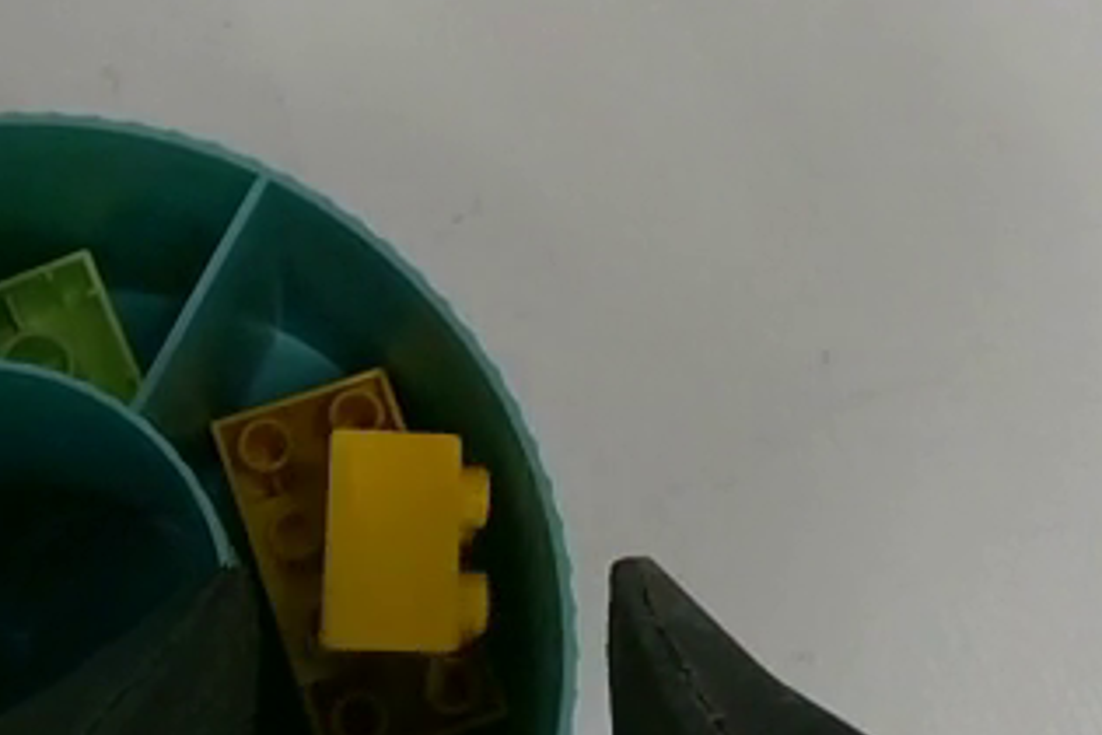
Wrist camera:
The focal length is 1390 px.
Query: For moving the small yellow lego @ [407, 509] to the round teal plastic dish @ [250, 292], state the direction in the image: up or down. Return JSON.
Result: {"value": "up"}
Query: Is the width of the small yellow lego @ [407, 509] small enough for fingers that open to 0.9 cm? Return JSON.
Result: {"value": false}
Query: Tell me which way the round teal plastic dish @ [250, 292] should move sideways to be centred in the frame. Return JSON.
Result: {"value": "right"}
